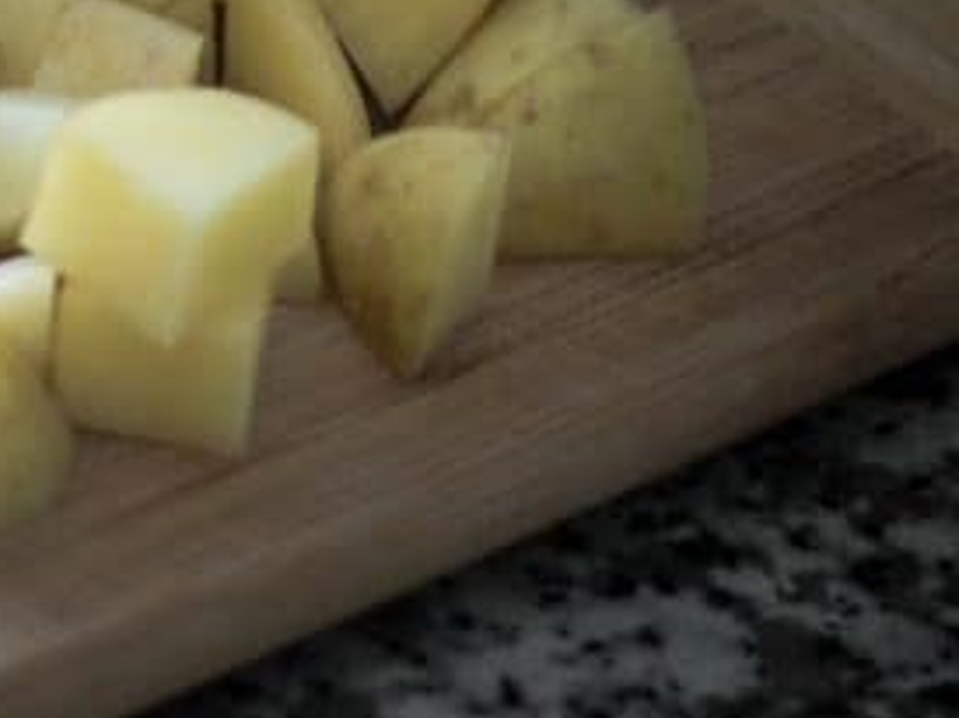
Operator: Estimate the camera's range to the diced potato at [176, 204]. Answer in a sentence.
Robot: The diced potato at [176, 204] is at a depth of 55.3 centimeters.
Operator: What does the diced potato at [176, 204] measure across? Answer in a sentence.
Robot: A gripper closing on the diced potato at [176, 204] needs an opening of about 3.1 centimeters.
